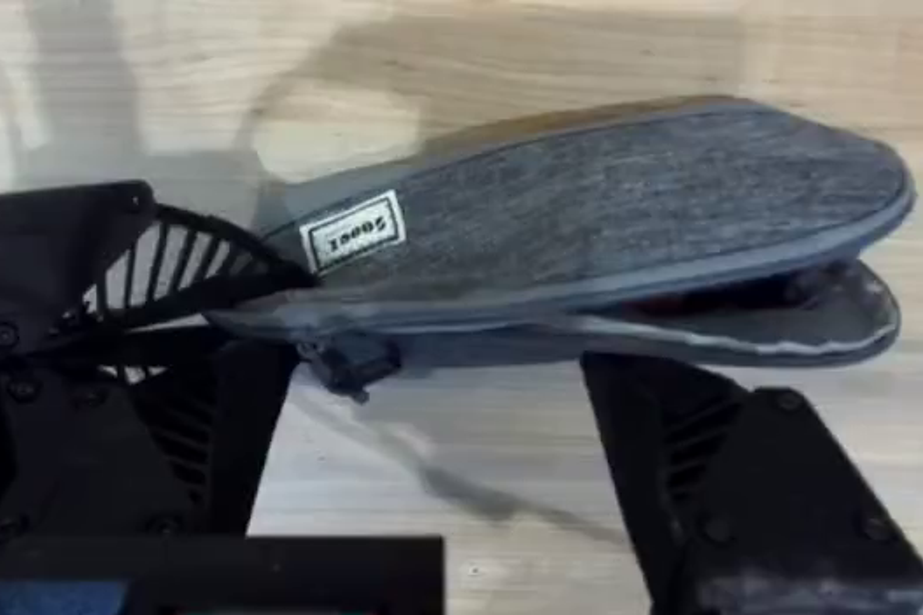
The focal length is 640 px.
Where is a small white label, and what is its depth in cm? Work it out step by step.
Position in the image: (349, 235)
Edge pixels: (306, 251), (402, 214)
Size in pixels = sqrt((402 - 306)^2 + (251 - 214)^2) = 103 px
Physical size ≈ 3.7 cm
Distance from the camera = focal length * physical size / size in pixels = 640 * 3.7 / 103 = 23.0 cm
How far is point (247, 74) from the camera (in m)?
0.25
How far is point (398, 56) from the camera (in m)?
0.25
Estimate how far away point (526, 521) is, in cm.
30.9
